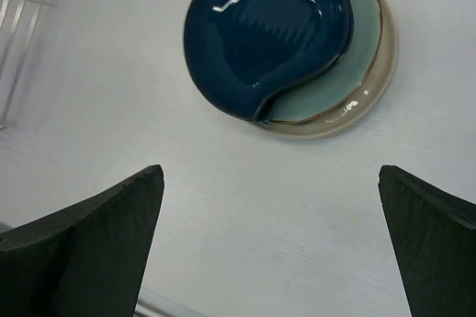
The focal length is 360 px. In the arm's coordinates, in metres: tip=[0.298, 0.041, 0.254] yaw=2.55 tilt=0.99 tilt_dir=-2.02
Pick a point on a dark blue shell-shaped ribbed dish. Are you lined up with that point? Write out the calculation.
Dark blue shell-shaped ribbed dish: pixel (268, 25)
Spot straight below the gripper: (320, 169)
Offset right in the picture ≈ -0.040 m
Offset up in the picture ≈ 0.140 m
Picture right, in the arm's axes = (cos(yaw), sin(yaw)) = (cos(2.55), sin(2.55)) = (-0.830, 0.558)
Picture up, in the arm's axes = (-sin(yaw), cos(yaw)) = (-0.558, -0.830)
Move = offset right * picture right + offset up * picture up = -0.040 * (-0.830, 0.558) + 0.140 * (-0.558, -0.830) = (-0.045, -0.139) m
Goal = tip + move = (0.298, 0.041) + (-0.045, -0.139) = (0.253, -0.098) m
Length of the move = sqrt((-0.045)^2 + (-0.139)^2) = 0.146 m
Lined up (within 0.02 m)? 0.146 >= 0.02, so no
